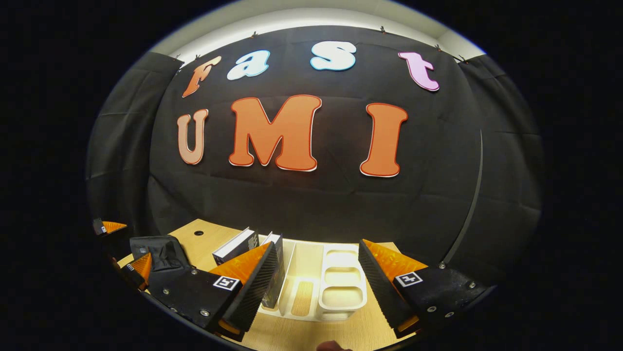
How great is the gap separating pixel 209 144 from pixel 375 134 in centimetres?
69.4

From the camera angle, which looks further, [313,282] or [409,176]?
[409,176]

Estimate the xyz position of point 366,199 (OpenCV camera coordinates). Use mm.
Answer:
(209, 87, 578)

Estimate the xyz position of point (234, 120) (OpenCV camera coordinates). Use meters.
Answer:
(-0.315, -0.274, 0.538)

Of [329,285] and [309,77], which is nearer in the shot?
[329,285]

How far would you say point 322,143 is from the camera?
526 millimetres

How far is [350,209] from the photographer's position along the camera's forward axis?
60.2 centimetres

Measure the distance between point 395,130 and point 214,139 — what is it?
730 millimetres

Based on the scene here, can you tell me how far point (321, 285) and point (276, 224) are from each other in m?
0.452

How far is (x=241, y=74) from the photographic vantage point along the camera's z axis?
1.594 ft

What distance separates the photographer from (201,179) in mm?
647

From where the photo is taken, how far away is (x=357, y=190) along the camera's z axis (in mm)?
571

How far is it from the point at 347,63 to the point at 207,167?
0.793 meters

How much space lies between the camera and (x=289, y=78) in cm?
47.0

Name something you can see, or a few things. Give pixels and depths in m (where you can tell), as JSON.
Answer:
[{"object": "schoolbag", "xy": [158, 249]}, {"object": "bookshelf", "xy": [340, 289], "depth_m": 0.256}, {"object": "blue book", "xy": [279, 276]}]

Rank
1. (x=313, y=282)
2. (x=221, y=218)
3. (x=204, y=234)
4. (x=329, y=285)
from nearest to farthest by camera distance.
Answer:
(x=329, y=285) < (x=313, y=282) < (x=204, y=234) < (x=221, y=218)

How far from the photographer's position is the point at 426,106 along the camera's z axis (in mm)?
429

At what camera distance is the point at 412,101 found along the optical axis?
43.3 centimetres
